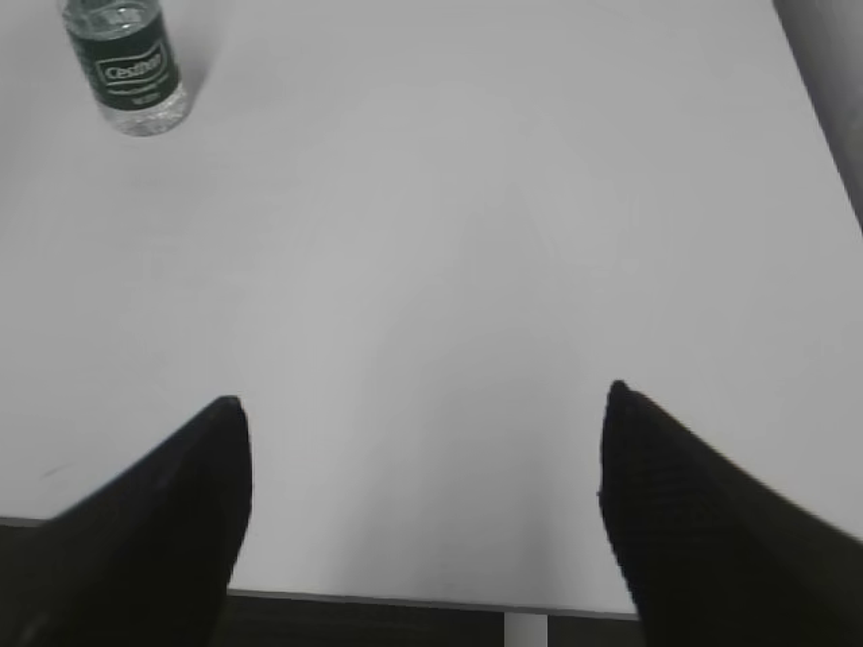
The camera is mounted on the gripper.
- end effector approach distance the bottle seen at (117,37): 13 in
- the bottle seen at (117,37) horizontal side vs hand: left
